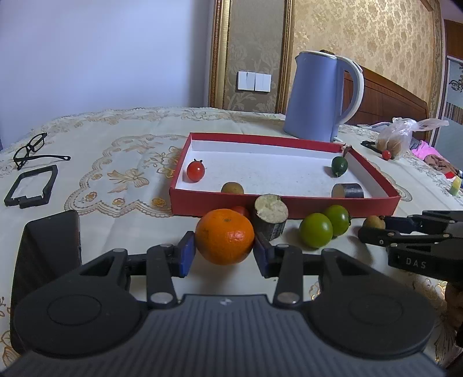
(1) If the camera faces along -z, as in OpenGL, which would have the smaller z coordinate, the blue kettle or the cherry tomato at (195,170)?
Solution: The blue kettle
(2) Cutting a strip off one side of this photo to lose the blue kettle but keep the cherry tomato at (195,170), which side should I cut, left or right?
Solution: Right
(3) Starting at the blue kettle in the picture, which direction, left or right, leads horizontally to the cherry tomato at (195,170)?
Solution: Left
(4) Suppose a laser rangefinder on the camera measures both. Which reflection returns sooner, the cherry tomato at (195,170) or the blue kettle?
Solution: The cherry tomato
